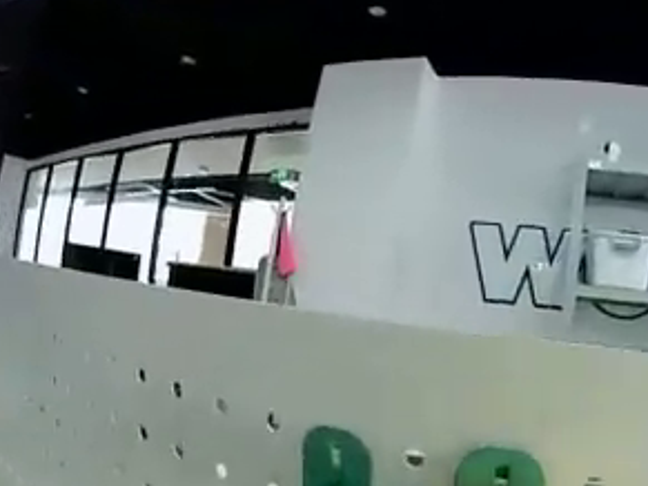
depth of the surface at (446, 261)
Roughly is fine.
258cm
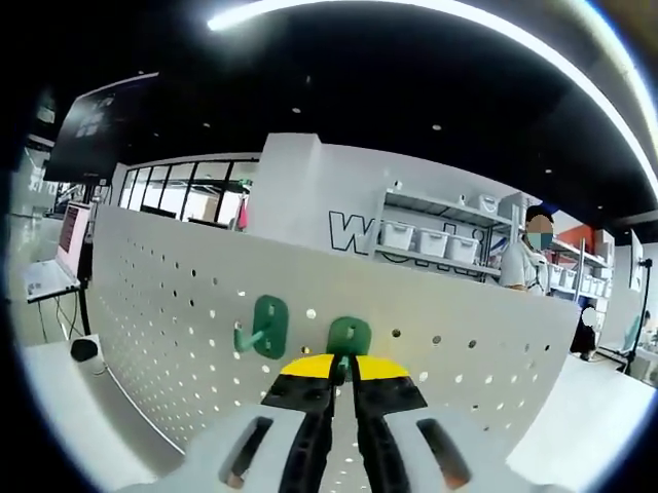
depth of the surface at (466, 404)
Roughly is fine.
11cm
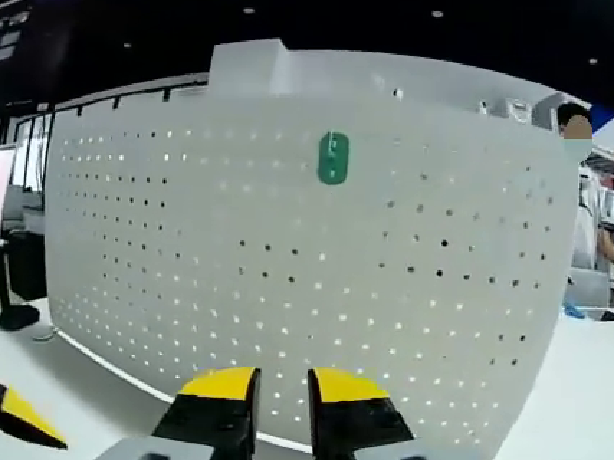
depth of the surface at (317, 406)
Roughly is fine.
8cm
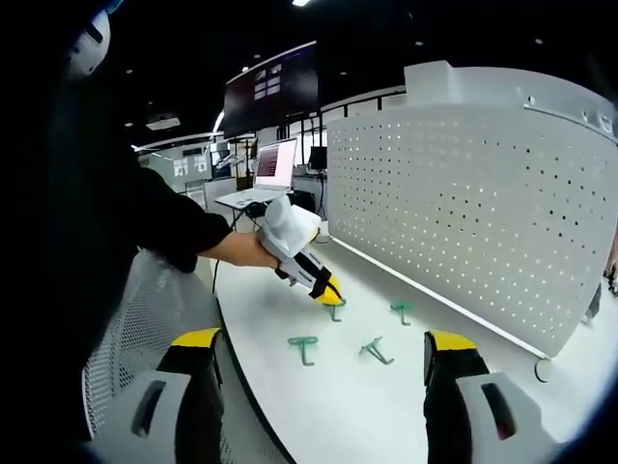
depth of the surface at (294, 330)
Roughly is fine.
31cm
